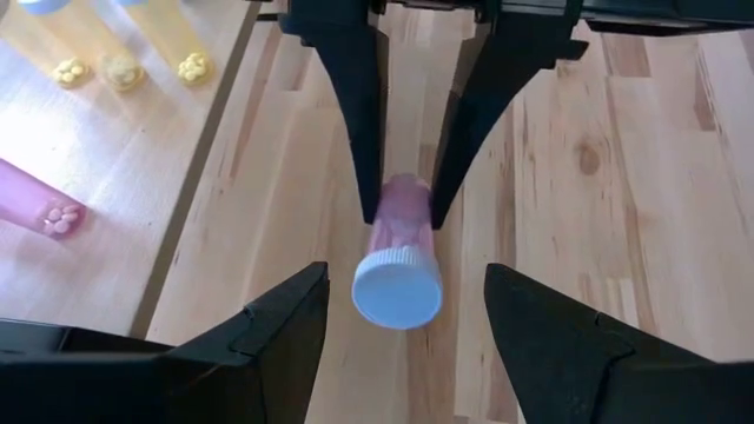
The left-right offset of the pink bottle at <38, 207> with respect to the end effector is 17.4cm to the left.
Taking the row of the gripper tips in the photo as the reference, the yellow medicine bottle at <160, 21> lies above it.
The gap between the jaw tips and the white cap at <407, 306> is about 1.3cm.
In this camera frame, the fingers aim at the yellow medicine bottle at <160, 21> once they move up.
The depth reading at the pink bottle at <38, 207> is 18.1cm.
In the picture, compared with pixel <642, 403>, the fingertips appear higher.
